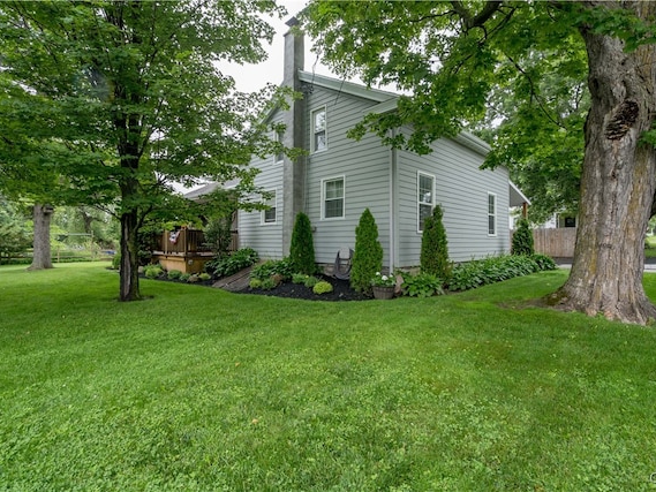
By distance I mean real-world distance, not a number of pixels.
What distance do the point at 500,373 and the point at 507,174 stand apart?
41.7 ft

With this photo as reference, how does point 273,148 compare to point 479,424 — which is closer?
point 479,424

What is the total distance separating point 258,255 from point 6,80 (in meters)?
7.53

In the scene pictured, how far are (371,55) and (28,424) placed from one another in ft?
23.6

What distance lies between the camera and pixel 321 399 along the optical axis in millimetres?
2551

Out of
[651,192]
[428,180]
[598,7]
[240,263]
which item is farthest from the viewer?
[240,263]

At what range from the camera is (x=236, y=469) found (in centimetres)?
181

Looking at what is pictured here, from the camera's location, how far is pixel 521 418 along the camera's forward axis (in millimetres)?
2241

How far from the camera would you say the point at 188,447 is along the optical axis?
2.00 meters

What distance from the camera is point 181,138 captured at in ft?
18.5

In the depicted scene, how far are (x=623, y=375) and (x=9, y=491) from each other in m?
4.46

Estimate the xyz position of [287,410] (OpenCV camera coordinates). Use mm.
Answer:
(-302, 1228, 2406)

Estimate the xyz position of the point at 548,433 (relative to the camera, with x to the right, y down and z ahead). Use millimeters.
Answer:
(1416, 1209, 2081)

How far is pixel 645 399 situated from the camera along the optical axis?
97.7 inches

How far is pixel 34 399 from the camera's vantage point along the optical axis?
262cm

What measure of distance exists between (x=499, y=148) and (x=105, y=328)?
8.84 m

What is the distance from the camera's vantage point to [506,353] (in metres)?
3.43

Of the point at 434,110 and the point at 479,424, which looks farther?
the point at 434,110

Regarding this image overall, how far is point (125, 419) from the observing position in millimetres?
2302

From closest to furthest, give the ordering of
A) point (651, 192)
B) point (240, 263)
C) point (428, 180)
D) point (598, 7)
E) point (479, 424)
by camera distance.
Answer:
point (479, 424)
point (598, 7)
point (651, 192)
point (428, 180)
point (240, 263)

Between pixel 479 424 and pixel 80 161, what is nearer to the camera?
pixel 479 424

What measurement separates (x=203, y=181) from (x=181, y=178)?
52 centimetres

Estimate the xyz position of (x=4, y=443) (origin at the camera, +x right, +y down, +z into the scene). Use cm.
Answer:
(-210, 128, 209)
